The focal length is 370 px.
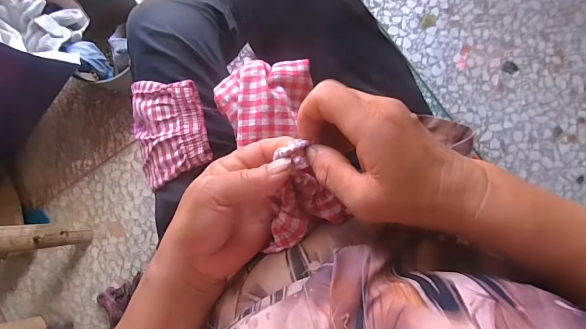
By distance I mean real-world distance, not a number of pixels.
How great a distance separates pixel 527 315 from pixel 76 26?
0.843 m

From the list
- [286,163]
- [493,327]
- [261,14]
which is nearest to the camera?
[493,327]

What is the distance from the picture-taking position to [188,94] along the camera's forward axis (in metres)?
0.428

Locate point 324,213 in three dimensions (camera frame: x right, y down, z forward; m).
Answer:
(0.024, 0.039, 0.291)

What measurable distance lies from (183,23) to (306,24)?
0.194 m

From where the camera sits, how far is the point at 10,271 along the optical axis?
2.505ft

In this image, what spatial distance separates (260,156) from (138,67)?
27.0 centimetres

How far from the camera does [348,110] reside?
228mm

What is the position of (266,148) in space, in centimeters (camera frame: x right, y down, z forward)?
(-2.1, -1.2, 28.0)

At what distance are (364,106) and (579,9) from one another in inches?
32.88

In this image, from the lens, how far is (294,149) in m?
0.256

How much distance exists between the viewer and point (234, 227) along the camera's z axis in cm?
27.2

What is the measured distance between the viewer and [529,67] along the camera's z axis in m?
0.800

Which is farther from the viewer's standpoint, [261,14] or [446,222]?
[261,14]

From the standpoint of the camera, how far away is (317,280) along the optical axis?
22.6 centimetres

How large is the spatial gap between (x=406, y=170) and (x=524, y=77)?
72.2 centimetres

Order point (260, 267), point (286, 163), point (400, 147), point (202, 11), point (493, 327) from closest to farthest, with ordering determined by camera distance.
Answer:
1. point (493, 327)
2. point (400, 147)
3. point (286, 163)
4. point (260, 267)
5. point (202, 11)

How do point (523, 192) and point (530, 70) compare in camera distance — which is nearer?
point (523, 192)

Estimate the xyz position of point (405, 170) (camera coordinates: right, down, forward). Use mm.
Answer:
(65, 4, 223)

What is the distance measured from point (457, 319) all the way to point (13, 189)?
0.953 m

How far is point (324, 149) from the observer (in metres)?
0.253

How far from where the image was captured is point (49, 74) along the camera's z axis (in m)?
0.655
